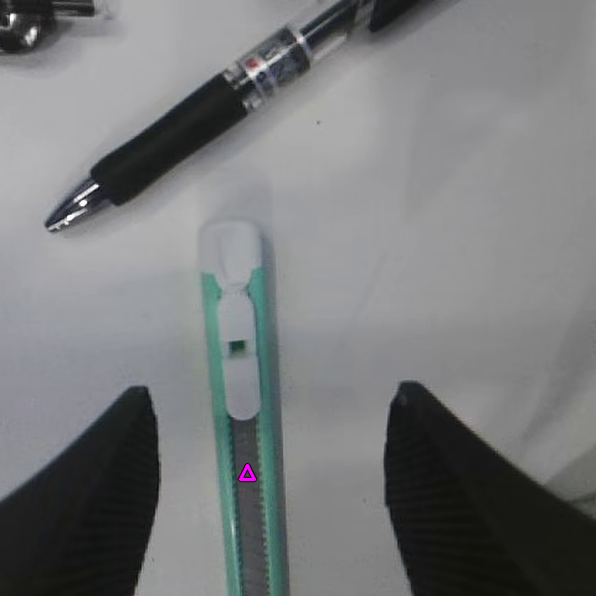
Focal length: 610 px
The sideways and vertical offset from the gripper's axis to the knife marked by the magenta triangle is 0.6 cm left and 4.2 cm down.
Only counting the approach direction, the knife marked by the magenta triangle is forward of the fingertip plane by 2.7 cm.
